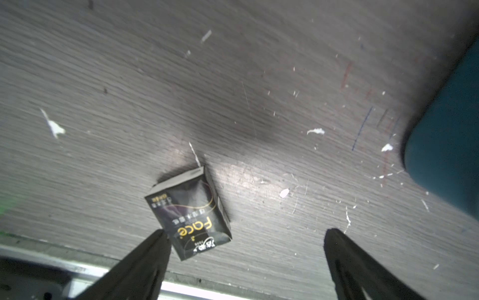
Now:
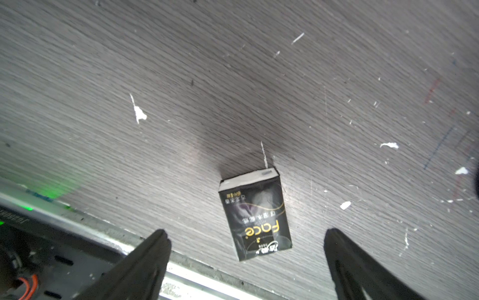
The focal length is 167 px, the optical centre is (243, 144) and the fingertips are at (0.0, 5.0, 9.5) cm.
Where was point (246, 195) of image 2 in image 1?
[172, 197]
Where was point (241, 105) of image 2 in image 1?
[161, 109]
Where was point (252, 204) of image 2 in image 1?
[179, 205]
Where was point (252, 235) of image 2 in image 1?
[186, 234]
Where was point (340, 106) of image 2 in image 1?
[261, 99]
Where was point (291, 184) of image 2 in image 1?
[227, 180]
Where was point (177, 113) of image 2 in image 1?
[95, 123]
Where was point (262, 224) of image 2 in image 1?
[193, 222]
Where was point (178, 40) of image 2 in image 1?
[81, 49]
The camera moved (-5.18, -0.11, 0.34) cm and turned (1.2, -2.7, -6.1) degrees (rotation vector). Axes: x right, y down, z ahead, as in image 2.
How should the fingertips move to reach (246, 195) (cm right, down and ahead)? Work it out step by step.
In image 1: (172, 197)
Lens distortion: small
Without the rotation = (172, 197) rotated by (-1.2, 2.7, 6.1) degrees = (175, 192)
Parallax in x = 175 − 246 = -71 px
Pixels from centre = 175 − 243 = -68 px
Depth = (focal length × move right − pixels from centre × move ahead) ÷ parallax = (167 × (-5.18) − (-68) × 0.34) ÷ (-71) = (-865.06 − (-23.12)) ÷ (-71) = -841.94 ÷ (-71) = 11.9 cm
Right of the camera ≈ 0.2 cm
Down from the camera ≈ 3.4 cm
From the fingertips = (right, down, depth) − fingertips = (0.2, 3.4, 11.9) − (0.0, 5.0, 9.5) = (0.2, -1.6, 2.4) cm
Between the fingers? no
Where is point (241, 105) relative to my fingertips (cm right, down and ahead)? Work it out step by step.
In image 1: (161, 109)
Lens distortion: small
Without the rotation = (161, 109) rotated by (-1.2, 2.7, 6.1) degrees = (175, 105)
Parallax in x = 175 − 241 = -66 px
Pixels from centre = 175 − 243 = -68 px
Depth = (focal length × move right − pixels from centre × move ahead) ÷ parallax = (167 × (-5.18) − (-68) × 0.34) ÷ (-66) = (-865.06 − (-23.12)) ÷ (-66) = -841.94 ÷ (-66) = 12.8 cm
Right of the camera ≈ -0.1 cm
Down from the camera ≈ -2.8 cm
From the fingertips = (right, down, depth) − fingertips = (-0.1, -2.8, 12.8) − (0.0, 5.0, 9.5) = (-0.1, -7.8, 3.3) cm
Between the fingers? no
